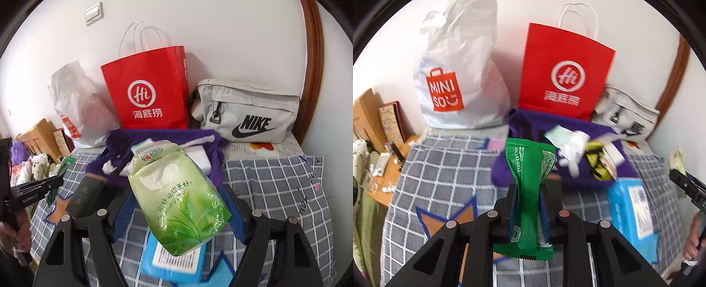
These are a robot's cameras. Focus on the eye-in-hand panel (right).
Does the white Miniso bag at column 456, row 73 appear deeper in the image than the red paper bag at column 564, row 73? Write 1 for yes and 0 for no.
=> 0
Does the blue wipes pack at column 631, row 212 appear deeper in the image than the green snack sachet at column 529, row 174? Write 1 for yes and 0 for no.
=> 1
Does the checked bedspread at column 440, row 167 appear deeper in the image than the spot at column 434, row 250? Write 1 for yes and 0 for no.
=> 1
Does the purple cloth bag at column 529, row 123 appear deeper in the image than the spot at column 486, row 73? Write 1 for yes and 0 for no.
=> 1
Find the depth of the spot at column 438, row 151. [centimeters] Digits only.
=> 27.0
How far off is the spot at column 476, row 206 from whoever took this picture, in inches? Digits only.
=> 8.6
